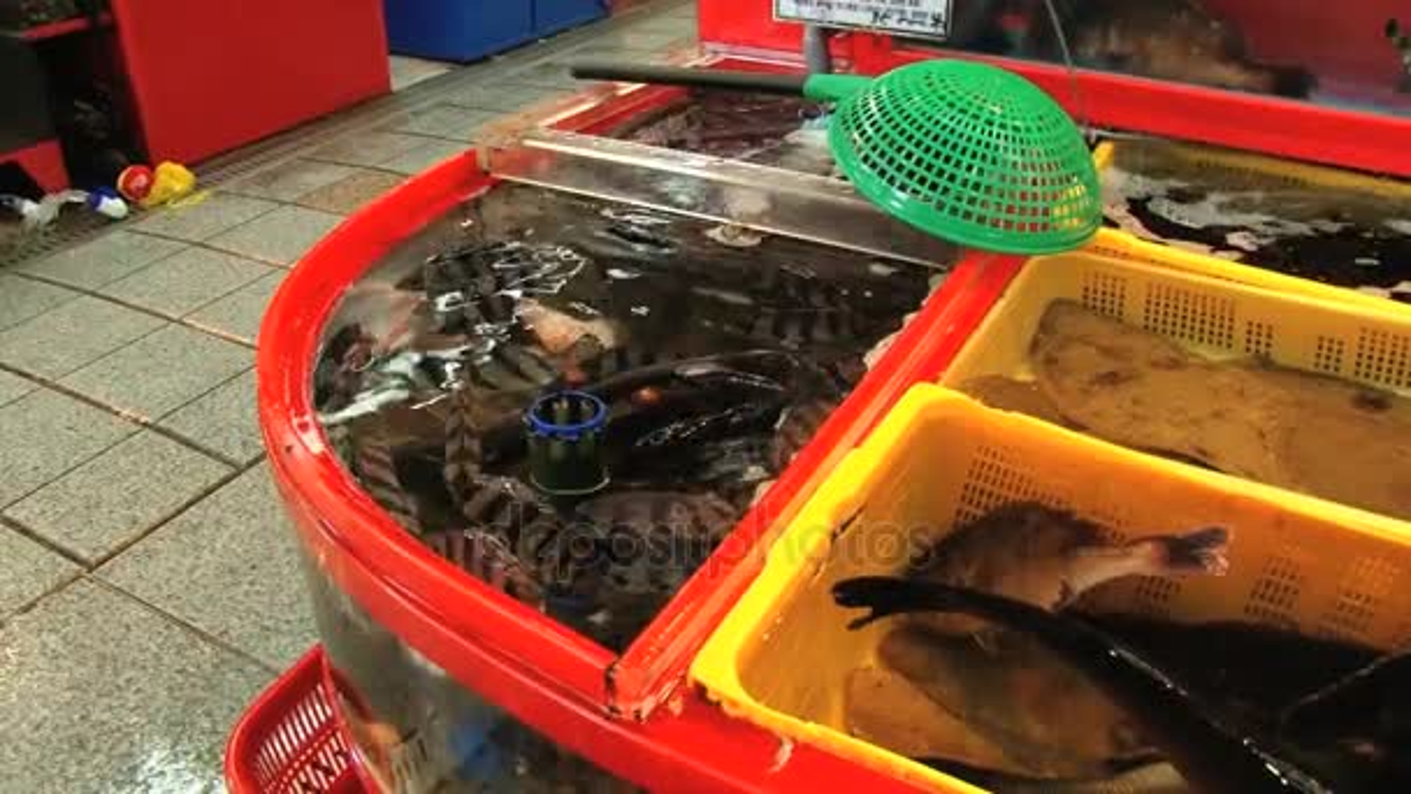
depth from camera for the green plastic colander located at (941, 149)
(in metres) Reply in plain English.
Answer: The depth is 1.68 meters.
